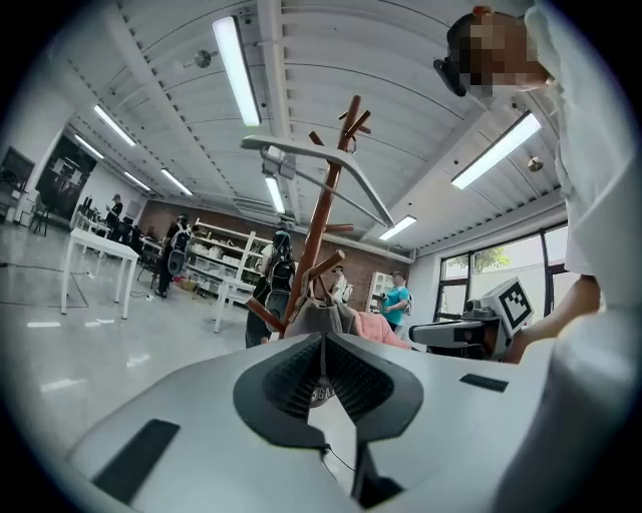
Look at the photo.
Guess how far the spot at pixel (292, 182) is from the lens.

about 2.741 m

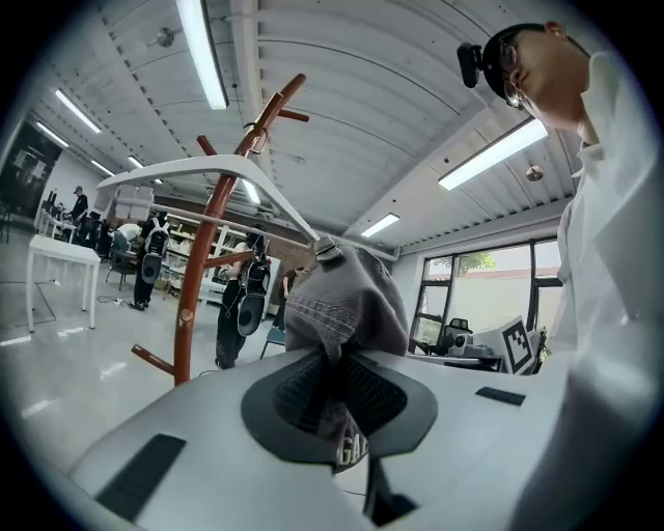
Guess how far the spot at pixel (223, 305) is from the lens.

about 1.369 m

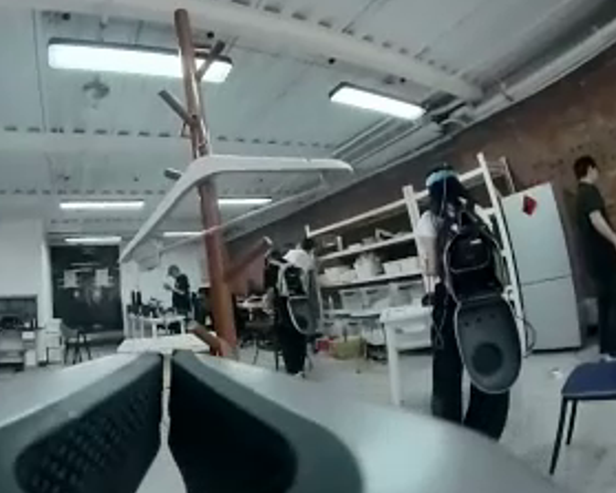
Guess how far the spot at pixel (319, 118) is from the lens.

about 3.891 m

